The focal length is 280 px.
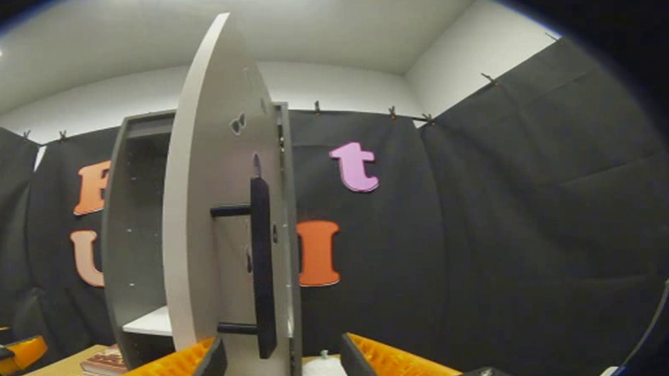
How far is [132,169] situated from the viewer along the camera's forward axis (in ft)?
1.789

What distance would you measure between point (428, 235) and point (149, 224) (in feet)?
3.599

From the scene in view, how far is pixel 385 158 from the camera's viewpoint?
1298 millimetres

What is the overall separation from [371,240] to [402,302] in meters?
0.334

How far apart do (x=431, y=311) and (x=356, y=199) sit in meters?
0.666

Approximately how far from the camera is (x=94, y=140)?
3.127ft

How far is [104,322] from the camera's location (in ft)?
2.195

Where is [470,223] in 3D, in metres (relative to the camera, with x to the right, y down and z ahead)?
(0.587, 0.140, 1.044)

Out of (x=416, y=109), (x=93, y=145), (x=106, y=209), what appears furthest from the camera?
(x=416, y=109)

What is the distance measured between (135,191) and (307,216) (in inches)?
26.50

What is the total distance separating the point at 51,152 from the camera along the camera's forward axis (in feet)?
2.687

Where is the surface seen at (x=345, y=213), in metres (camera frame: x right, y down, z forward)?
(0.049, 0.119, 1.132)

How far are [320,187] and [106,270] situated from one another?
0.886 metres

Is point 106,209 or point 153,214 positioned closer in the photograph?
point 106,209

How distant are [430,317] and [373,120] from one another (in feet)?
3.637

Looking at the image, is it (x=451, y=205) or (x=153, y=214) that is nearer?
(x=153, y=214)

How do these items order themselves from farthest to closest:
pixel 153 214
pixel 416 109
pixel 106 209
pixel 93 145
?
pixel 416 109 > pixel 93 145 > pixel 153 214 > pixel 106 209

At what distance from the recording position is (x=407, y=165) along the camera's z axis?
4.272 ft

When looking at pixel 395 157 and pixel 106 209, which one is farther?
pixel 395 157

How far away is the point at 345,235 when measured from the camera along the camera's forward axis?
1.093 m

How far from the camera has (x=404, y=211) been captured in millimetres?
1190

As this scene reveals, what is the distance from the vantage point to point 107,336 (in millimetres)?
647

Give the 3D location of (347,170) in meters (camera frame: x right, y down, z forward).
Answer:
(0.061, -0.092, 1.222)
